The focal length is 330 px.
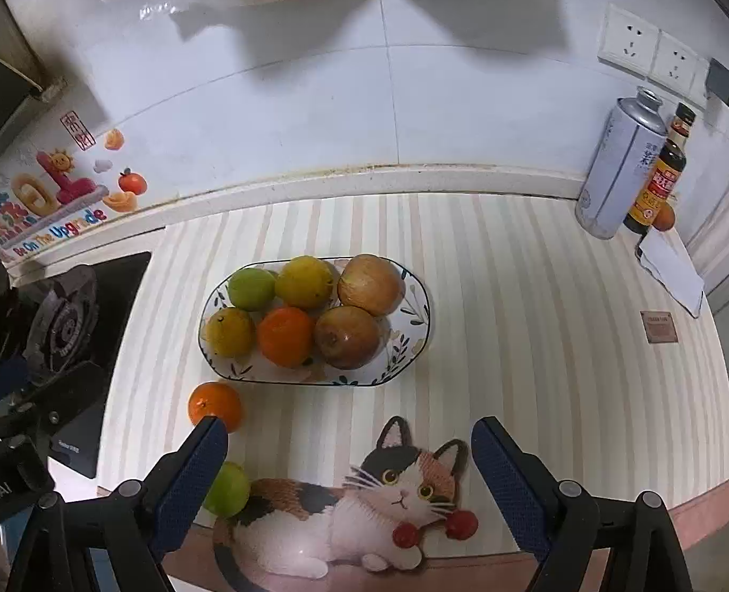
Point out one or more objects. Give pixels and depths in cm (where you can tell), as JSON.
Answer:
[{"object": "gas canister", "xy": [617, 170]}, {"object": "loose orange", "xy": [216, 405], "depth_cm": 30.8}, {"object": "sauce bottle", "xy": [662, 176]}, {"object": "cat-shaped mat", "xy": [351, 516], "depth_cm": 27.7}, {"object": "loose green fruit", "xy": [228, 489], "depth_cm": 26.0}, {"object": "gas stove", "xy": [63, 324]}]

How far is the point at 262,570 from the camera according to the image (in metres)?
0.248

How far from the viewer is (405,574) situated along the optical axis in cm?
23.8

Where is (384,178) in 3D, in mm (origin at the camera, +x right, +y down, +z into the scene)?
(30, -174, 467)

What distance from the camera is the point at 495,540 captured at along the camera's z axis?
244mm

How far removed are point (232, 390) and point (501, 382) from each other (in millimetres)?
297

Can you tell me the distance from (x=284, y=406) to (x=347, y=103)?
1.235 ft

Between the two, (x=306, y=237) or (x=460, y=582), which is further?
(x=306, y=237)

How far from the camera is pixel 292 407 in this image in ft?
1.126

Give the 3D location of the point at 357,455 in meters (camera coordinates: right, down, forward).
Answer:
(-0.006, 0.163, 0.309)

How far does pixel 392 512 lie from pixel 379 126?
45.9cm

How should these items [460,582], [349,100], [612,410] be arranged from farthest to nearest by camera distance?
[349,100]
[612,410]
[460,582]

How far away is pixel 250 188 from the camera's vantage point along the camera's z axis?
482 mm

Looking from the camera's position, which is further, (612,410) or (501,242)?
(501,242)

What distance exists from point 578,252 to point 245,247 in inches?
19.44

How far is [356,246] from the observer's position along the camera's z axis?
0.445 metres

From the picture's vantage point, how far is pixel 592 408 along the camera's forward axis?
29.8cm

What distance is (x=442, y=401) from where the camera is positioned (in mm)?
329
